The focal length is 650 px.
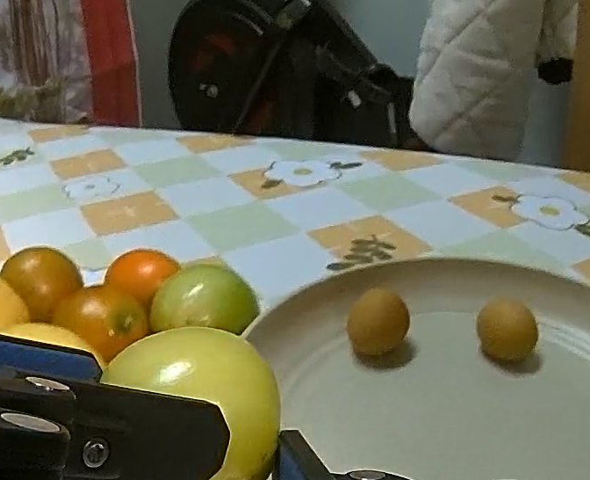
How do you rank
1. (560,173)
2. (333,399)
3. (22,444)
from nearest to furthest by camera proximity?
(22,444) → (333,399) → (560,173)

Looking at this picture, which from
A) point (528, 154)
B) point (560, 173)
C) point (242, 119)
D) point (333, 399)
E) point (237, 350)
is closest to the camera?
point (237, 350)

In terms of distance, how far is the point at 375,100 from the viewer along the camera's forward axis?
3.178 ft

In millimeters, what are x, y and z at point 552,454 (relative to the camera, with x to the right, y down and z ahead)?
(99, 77, 223)

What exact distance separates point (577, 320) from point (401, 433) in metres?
0.11

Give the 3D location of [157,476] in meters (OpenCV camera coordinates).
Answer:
(-0.024, 0.042, 0.111)

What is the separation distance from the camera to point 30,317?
10.02 inches

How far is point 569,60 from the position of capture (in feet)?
2.62

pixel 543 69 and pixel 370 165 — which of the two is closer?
pixel 370 165

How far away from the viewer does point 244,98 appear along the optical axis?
4.536 feet

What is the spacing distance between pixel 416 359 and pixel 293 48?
1.08 m

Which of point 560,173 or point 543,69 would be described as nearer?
point 560,173

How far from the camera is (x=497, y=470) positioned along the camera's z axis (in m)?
0.22

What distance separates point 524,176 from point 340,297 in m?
0.26

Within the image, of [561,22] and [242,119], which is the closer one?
[561,22]

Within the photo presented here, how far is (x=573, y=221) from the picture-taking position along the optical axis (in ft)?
1.34

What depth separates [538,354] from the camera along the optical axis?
0.27 metres

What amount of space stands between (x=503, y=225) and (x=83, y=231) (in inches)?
10.47

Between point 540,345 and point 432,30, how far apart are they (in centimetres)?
65.3

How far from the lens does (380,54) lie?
4.802 ft

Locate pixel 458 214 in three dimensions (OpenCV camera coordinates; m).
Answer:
(0.106, -0.017, 0.416)

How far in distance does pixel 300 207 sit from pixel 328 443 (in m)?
0.22

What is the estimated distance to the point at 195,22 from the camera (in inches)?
55.90
